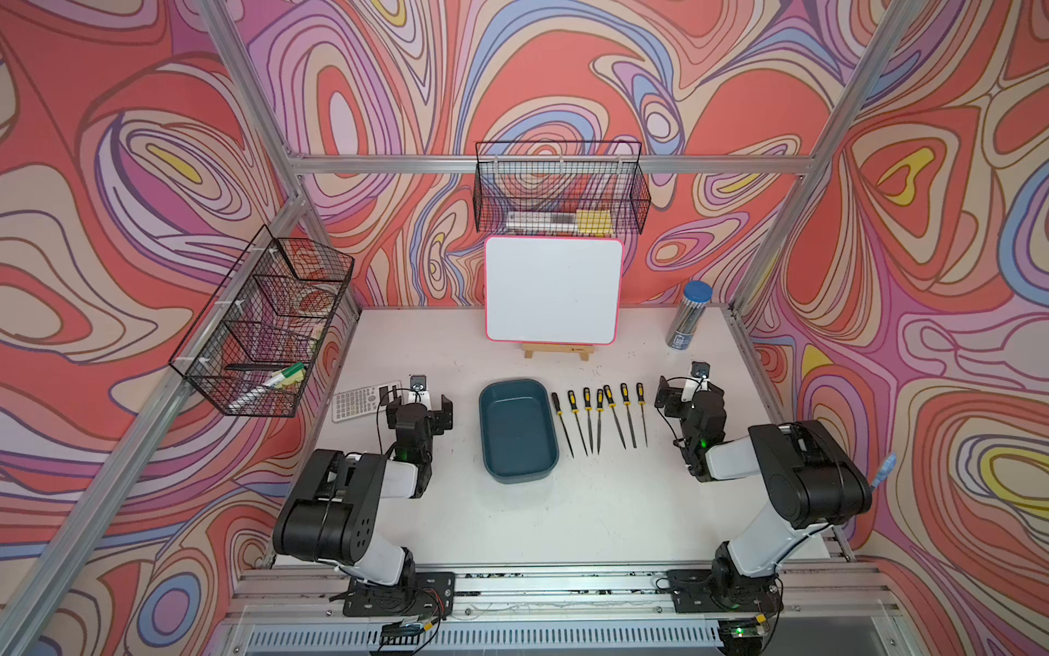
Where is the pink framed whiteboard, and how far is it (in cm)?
(538, 289), 102.6 cm
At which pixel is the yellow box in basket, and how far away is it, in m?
(590, 222), 0.835 m
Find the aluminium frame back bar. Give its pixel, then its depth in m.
(793, 165), 0.912 m
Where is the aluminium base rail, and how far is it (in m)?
(495, 609), 0.738 m
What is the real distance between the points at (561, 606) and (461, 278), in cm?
85.2
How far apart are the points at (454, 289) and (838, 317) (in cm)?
96.1
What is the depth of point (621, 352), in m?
1.12
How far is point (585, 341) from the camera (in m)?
1.06
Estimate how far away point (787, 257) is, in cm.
103.6
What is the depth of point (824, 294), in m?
0.90
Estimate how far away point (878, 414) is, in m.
0.76
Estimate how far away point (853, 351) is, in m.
0.82
